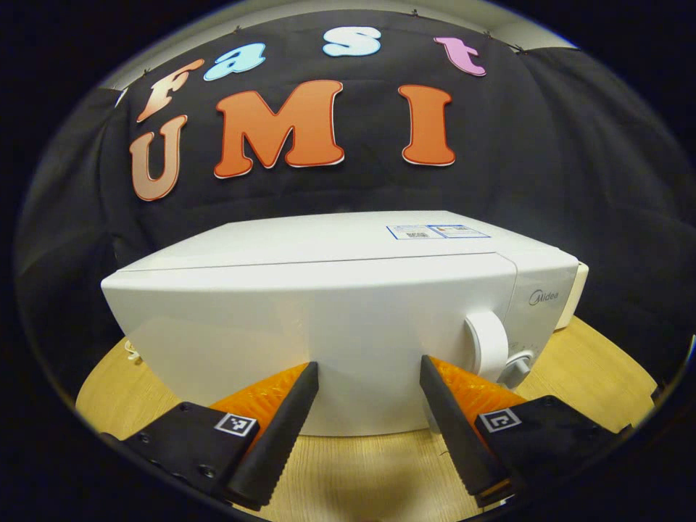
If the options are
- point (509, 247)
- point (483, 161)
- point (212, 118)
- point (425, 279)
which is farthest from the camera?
point (483, 161)

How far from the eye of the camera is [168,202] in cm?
54.3

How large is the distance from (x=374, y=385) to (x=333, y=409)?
53mm

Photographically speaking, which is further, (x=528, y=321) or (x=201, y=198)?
(x=201, y=198)

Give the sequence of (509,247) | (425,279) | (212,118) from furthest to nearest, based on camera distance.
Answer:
(212,118) → (509,247) → (425,279)

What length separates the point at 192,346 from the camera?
13.1 centimetres

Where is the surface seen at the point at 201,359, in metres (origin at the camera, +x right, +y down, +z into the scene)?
(-0.112, 0.083, 0.135)

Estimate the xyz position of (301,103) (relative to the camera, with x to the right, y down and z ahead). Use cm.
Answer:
(-13.2, -47.7, 47.3)

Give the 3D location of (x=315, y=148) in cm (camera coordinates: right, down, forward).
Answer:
(-8.7, -32.9, 53.2)

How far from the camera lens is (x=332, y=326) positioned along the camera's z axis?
0.123m

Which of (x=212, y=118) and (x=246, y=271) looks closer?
(x=246, y=271)

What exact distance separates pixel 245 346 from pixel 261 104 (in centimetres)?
66.0

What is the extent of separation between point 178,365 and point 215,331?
0.264 feet

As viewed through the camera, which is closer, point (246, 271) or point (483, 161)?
point (246, 271)

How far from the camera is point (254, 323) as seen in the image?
0.402ft

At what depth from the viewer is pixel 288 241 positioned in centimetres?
18.5

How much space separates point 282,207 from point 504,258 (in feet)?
1.841

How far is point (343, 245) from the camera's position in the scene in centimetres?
16.5

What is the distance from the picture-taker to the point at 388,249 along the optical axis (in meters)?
0.149

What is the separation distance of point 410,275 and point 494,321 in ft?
0.217

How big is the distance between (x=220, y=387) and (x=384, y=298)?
0.547 ft

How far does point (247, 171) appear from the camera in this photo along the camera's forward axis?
0.538 meters

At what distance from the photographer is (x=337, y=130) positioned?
51.5cm
